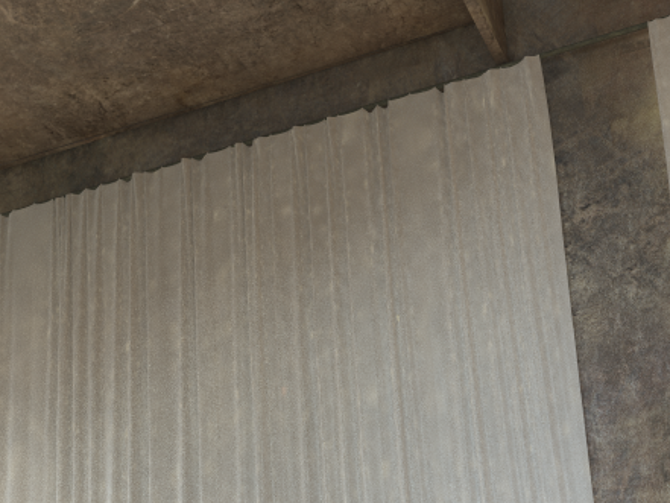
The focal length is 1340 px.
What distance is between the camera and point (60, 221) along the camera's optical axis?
14.2 metres

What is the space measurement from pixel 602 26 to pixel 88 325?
5631mm

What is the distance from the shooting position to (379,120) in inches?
516

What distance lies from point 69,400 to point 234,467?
208 cm

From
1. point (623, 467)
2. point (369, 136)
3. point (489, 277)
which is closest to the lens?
point (623, 467)

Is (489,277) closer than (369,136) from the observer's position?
Yes

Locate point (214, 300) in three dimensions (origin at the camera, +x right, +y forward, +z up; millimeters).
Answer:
(-1146, 12996, -469)

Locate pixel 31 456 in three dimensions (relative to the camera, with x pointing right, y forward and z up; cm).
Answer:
(-298, 1308, -199)

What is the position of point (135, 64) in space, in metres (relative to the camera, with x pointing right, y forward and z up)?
(-1.91, 13.65, 1.75)

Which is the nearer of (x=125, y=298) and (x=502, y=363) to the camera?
(x=502, y=363)

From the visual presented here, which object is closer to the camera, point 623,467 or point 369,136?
point 623,467

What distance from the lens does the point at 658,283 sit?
11.4 meters

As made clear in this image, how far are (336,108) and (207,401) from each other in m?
3.18

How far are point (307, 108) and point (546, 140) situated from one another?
262cm

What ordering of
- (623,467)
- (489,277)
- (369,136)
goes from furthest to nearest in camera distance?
1. (369,136)
2. (489,277)
3. (623,467)

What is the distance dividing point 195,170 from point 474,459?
441 centimetres

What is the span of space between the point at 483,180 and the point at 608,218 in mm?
1200

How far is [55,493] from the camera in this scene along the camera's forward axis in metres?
12.8

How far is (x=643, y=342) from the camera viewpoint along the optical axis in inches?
441

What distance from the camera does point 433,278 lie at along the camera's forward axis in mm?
12099

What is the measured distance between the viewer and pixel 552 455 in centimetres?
1089

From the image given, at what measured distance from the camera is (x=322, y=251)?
41.7 feet
